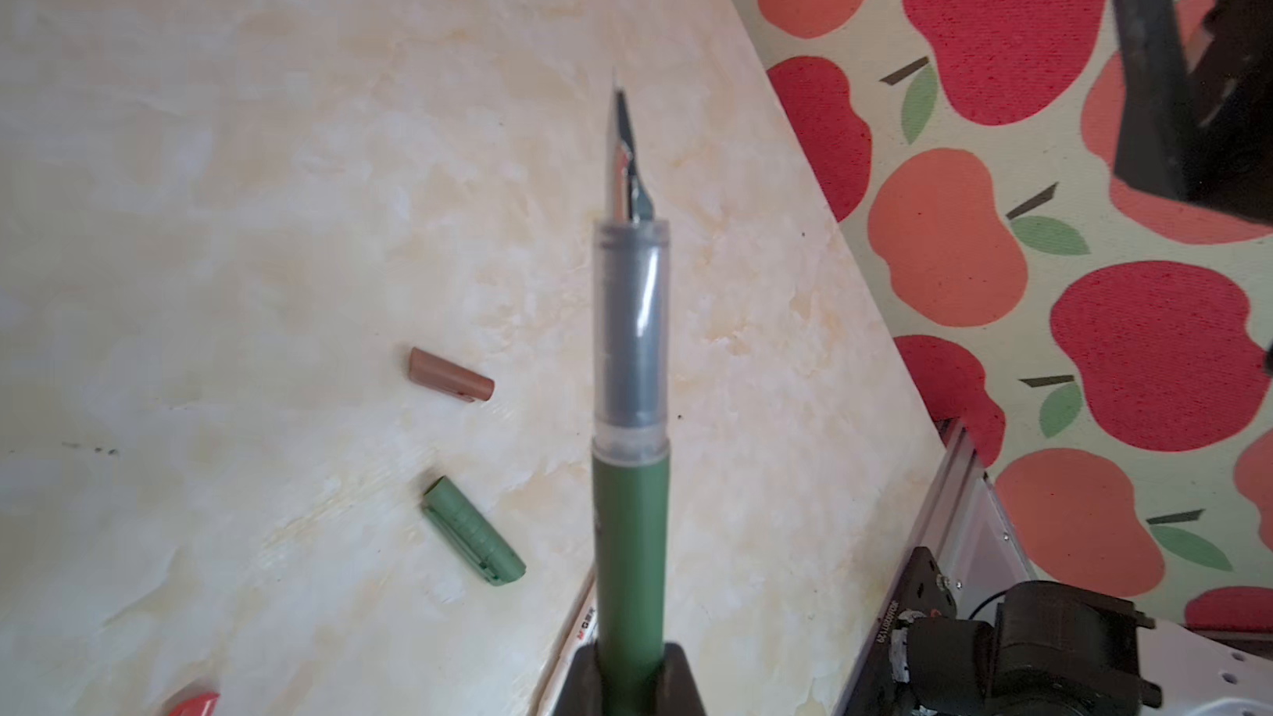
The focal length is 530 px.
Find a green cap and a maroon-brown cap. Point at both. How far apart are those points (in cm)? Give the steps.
Green cap: pixel (452, 513), depth ≈ 23.7 cm
Maroon-brown cap: pixel (430, 370), depth ≈ 24.8 cm
Gap in the image plane ≈ 6.2 cm
Depth gap = 24.8 − 23.7 = 1.1 cm
Distance = √(gap in the image plane² + depth gap²) = √(6.2² + 1.1²) = 6.3 cm
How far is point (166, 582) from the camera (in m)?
0.182
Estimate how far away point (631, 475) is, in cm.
7.5
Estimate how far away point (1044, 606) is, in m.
0.353
